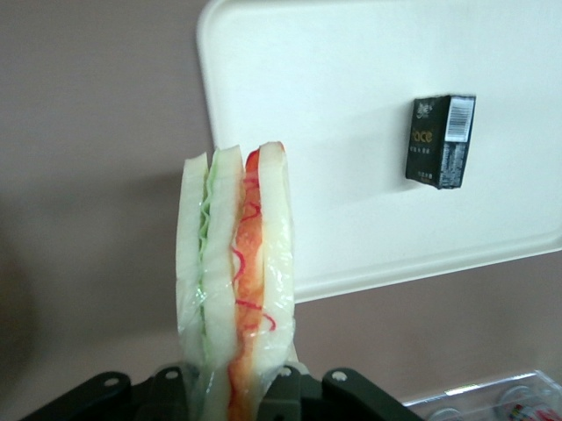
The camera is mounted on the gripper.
checking depth order, the sandwich at <234, 281> or the tray at <334, 96> nearer the camera?
the sandwich
Compute the depth of the point at <285, 206> in camera coordinates.
about 12.0cm
Pick the nearer of the point at <59, 336> and the point at <11, 156>.
the point at <11, 156>
Where along the depth axis is the point at <327, 81>, counting from the camera?
about 29.6cm
Compare the depth of the point at <472, 193> and the point at <162, 48>; which is closer to the camera?
the point at <162, 48>
Say how far the tray at <334, 96> is from the sandwich at <234, 281>.
about 23.8cm
If I'm looking through this camera, how far away is the point at <522, 72>?
about 32.8cm
The point at <59, 336> to the point at <162, 48>, how far?
about 27.0cm
